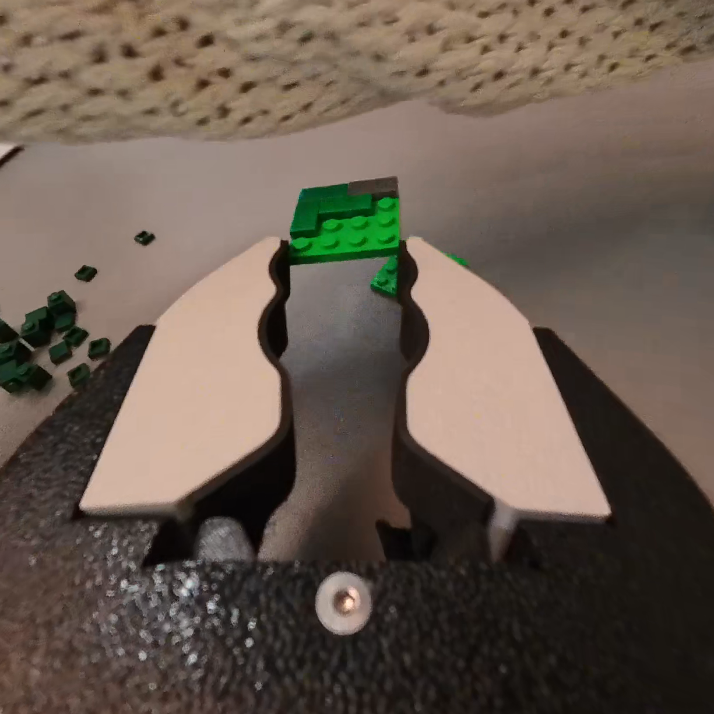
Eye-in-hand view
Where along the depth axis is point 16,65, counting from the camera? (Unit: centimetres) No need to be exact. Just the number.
9

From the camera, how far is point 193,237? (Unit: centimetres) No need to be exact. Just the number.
24

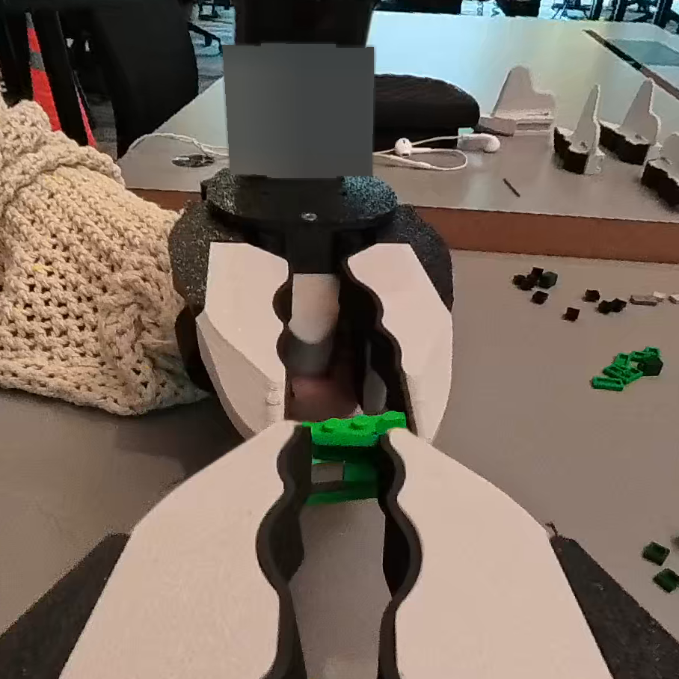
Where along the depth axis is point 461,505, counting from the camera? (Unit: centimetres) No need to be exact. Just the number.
10

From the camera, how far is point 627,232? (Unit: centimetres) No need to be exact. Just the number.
48

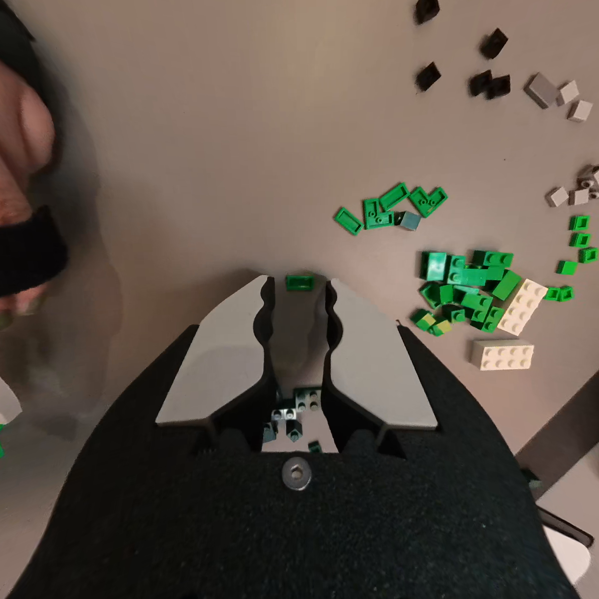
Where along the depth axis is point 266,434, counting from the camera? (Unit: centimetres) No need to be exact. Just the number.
16

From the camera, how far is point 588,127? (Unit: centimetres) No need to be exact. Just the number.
14

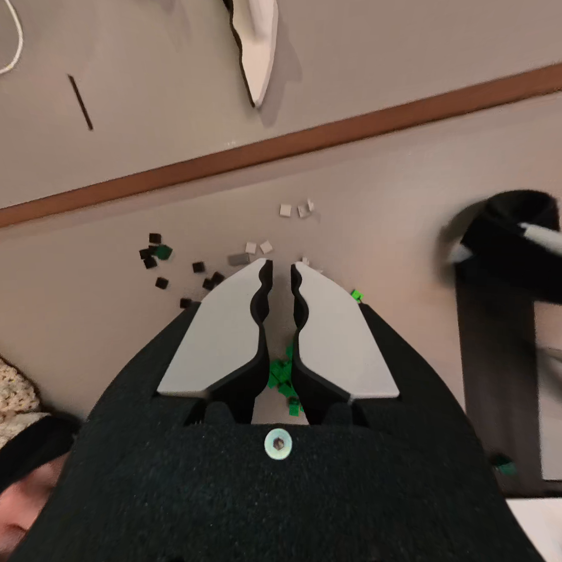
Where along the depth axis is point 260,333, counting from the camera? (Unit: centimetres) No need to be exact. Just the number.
8

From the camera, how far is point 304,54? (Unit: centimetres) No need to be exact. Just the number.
14

